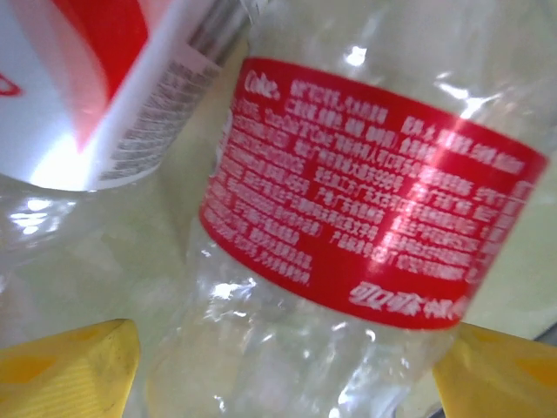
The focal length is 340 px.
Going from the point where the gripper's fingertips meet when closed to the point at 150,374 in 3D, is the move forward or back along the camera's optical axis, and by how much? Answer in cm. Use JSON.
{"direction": "forward", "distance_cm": 3.2}

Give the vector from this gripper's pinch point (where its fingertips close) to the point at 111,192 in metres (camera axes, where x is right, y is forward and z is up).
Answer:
(-0.055, 0.014, 0.035)

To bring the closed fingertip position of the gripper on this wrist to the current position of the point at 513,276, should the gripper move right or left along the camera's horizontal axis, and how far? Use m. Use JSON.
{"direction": "right", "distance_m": 0.077}

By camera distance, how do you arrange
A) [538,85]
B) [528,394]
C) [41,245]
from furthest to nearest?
[41,245]
[538,85]
[528,394]

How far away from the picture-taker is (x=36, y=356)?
7.1 cm

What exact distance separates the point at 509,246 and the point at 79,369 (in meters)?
0.124

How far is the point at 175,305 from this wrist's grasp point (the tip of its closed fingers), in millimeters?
45

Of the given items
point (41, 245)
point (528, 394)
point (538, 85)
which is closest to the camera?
point (528, 394)

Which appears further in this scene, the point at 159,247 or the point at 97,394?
the point at 159,247

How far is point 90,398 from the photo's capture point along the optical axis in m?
0.072

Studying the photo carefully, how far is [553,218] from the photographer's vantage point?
0.107m

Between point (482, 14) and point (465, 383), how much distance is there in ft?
0.302

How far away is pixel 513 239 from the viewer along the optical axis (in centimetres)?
10.9

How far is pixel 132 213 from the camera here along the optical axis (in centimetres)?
11.1

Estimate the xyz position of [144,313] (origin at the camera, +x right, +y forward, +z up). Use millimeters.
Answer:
(-48, 121, -37)

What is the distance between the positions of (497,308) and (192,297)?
4.11 inches

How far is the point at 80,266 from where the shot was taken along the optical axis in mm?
117

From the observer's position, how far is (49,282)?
0.119 meters

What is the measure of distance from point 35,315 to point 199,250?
0.068 metres

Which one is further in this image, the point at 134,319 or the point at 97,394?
the point at 134,319

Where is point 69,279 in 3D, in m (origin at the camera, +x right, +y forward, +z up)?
(-0.073, 0.119, -0.025)

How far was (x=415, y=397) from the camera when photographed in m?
0.127

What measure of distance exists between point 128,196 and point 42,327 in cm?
6.3

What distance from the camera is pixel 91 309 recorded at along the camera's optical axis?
0.122 meters

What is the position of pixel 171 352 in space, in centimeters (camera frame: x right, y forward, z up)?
(-3.8, 12.2, -5.2)

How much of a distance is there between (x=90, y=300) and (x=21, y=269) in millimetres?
26
